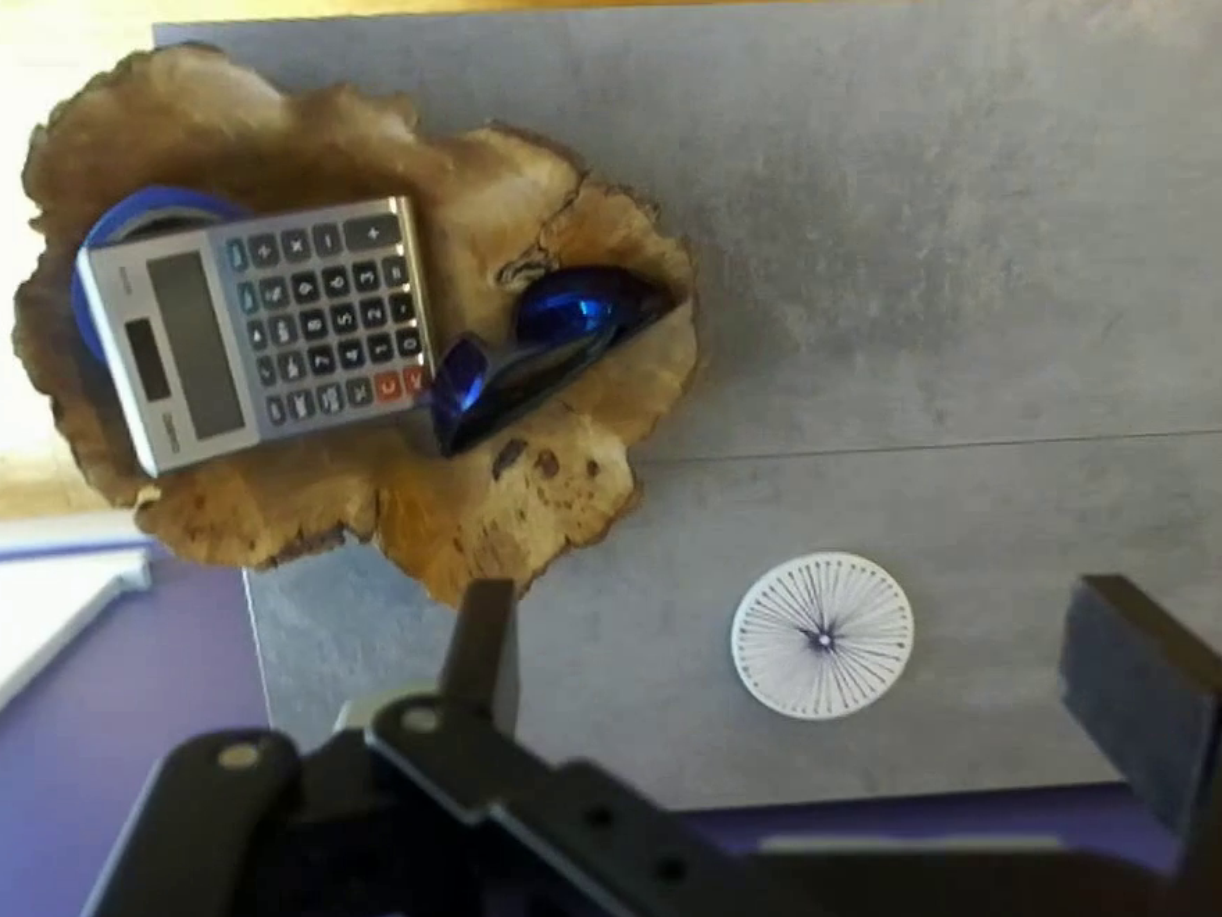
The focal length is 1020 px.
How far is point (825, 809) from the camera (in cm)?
63.7
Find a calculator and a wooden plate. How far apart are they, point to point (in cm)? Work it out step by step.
Calculator: pixel (252, 335), depth ≈ 46.8 cm
Wooden plate: pixel (474, 195), depth ≈ 47.5 cm
Difference in the image plane ≈ 12.1 cm
Depth difference = 47.5 - 46.8 = 0.7 cm
Straight-line distance = √(difference in the image plane² + depth difference²) = √(12.1² + 0.7²) = 12.1 cm
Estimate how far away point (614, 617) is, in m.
0.588
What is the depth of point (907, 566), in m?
0.586
